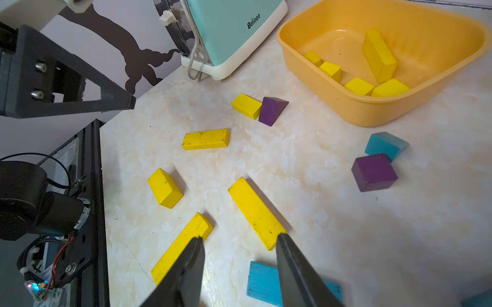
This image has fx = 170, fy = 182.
1. Scanning the image from right to left, would you reach the small block near 198,227 before or after the gripper? Return JSON.
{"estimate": "after"}
2. Does nudging the small cube near 375,175 on its left side, as the camera sees it, move it closer or farther, relative to the small block near 198,227? Return JSON.
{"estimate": "farther"}
3. If the robot must leave behind whichever item appears nearer the top of the photo, which of the yellow cube near 393,87 or the small block near 198,227 does it take? Return JSON.
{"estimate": "the small block"}
4. Does dragging the small cube near 375,175 rightward take it away from the middle of the image? Return JSON.
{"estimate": "yes"}
